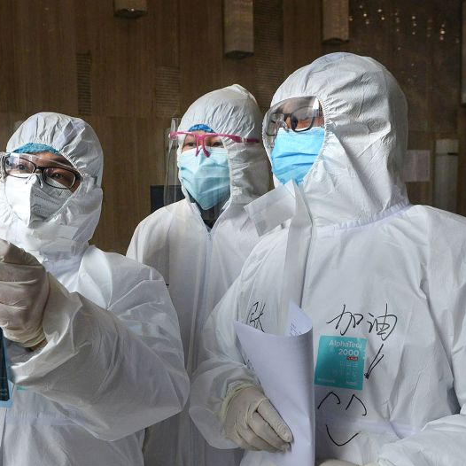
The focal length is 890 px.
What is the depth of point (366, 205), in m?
1.363
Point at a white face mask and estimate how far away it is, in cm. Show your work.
Position in the image: (34, 198)
Opposite edges: (4, 191), (63, 205)
Size in pixels = √((63 − 4)² + (205 − 191)²) = 61 px
True size ≈ 10.1 cm
Distance from the camera = focal length × true size ÷ size in pixels = 890 × 10.1 ÷ 61 = 147.4 cm
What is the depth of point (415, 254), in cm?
129.0
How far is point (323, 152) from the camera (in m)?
1.376
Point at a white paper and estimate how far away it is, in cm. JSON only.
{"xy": [287, 384], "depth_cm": 125.1}
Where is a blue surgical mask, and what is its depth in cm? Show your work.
Position in the image: (205, 176)
Opposite edges: (193, 150), (217, 204)
Size in pixels = √((217 − 193)² + (204 − 150)²) = 59 px
True size ≈ 13.5 cm
Distance from the camera = focal length × true size ÷ size in pixels = 890 × 13.5 ÷ 59 = 203.6 cm
